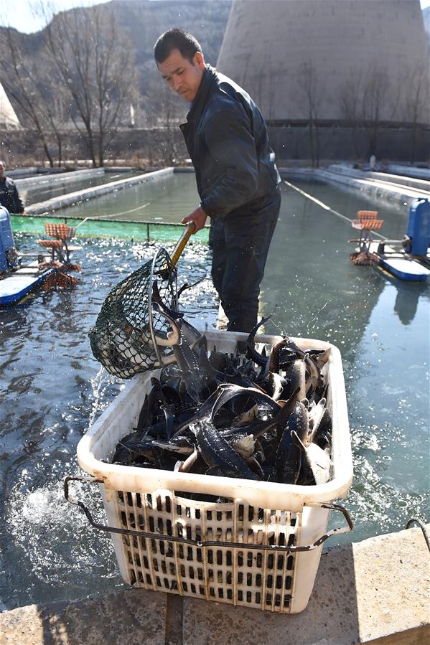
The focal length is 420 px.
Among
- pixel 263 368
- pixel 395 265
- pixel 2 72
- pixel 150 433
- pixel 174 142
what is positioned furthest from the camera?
pixel 174 142

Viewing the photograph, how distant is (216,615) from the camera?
1.61 m

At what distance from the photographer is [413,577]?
69.4 inches

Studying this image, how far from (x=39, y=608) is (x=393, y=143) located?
46534mm

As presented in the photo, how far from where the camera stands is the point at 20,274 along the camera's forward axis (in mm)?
6836

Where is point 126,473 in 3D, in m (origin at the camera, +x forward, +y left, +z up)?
(1.44, 0.30, -0.52)

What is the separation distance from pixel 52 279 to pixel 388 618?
20.8 ft

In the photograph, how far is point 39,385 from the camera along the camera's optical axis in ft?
13.0

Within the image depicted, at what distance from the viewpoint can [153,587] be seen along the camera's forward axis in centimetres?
167

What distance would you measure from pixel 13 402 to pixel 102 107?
35.6 metres

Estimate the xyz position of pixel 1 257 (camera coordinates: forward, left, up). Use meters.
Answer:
(6.77, 3.42, 1.05)

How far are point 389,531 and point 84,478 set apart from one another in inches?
70.5

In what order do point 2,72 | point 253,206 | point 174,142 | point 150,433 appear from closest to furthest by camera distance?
1. point 150,433
2. point 253,206
3. point 2,72
4. point 174,142

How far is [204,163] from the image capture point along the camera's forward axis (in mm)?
3111

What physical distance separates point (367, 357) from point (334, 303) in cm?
182

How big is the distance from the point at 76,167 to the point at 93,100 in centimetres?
860

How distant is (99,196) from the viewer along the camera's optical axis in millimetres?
18047

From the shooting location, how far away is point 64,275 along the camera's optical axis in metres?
6.79

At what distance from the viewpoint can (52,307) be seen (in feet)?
19.6

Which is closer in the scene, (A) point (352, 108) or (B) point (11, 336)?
(B) point (11, 336)

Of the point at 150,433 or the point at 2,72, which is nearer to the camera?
the point at 150,433

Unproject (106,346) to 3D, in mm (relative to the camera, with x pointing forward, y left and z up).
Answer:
(2254, 578, -126)

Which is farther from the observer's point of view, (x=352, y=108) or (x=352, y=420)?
(x=352, y=108)
